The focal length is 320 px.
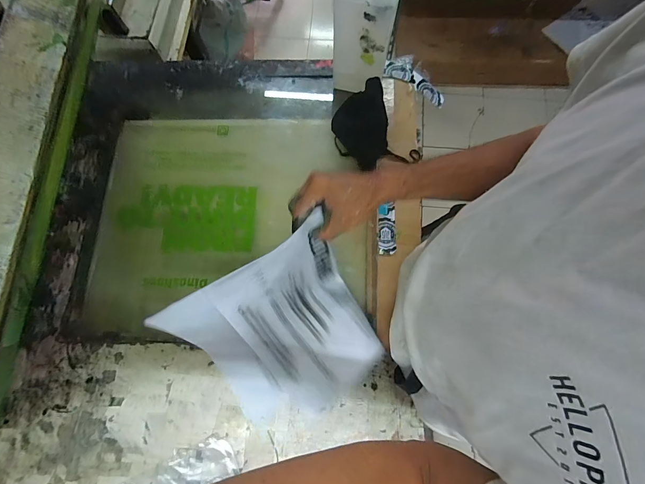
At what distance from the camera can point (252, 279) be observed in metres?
0.388

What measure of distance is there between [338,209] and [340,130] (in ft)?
0.953

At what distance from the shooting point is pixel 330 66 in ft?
2.157

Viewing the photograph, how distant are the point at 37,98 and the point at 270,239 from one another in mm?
406

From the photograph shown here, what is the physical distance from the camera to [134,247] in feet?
1.889

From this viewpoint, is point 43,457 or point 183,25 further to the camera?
point 183,25

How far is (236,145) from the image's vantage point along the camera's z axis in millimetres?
622

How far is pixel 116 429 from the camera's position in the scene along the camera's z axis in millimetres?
494

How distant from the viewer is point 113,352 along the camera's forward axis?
1.712ft

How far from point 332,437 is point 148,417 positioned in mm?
293

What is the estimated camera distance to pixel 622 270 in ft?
0.514

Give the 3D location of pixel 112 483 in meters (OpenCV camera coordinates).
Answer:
(-0.315, 0.361, 0.472)

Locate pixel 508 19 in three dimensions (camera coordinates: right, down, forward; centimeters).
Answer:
(91.2, -109.1, 155.0)

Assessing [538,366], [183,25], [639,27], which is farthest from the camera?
[183,25]

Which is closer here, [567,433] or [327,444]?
[567,433]

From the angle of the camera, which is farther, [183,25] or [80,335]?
[183,25]

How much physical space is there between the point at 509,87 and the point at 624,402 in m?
1.741

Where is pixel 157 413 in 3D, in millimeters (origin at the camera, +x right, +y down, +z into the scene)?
(-263, 272, 501)

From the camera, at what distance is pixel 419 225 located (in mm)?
571

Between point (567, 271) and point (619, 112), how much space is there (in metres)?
0.107

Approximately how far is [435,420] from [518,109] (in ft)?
5.117

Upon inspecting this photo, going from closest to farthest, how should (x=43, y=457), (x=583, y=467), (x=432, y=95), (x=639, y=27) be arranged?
(x=583, y=467)
(x=639, y=27)
(x=43, y=457)
(x=432, y=95)

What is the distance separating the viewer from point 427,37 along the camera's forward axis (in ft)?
4.939
